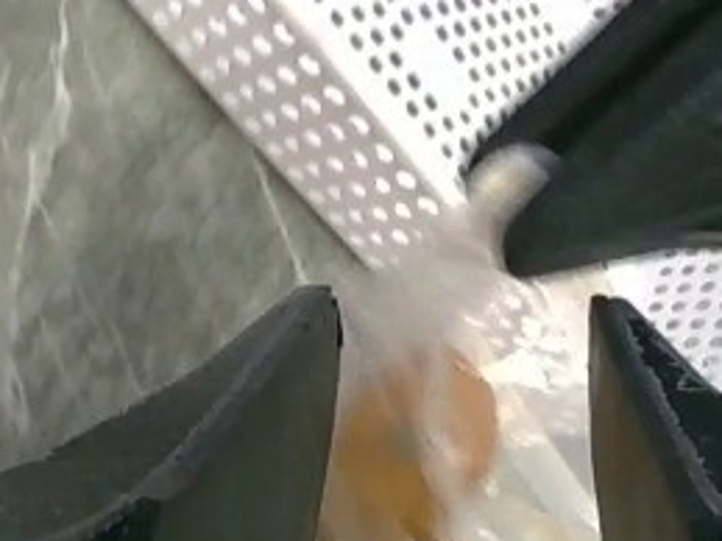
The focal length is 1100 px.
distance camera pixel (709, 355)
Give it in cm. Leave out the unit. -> 46.5
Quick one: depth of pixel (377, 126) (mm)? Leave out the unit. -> 306
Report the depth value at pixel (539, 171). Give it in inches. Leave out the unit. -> 6.1
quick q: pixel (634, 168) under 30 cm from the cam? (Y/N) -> Y
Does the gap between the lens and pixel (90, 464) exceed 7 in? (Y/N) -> N
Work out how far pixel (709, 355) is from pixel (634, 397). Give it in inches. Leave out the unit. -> 15.1
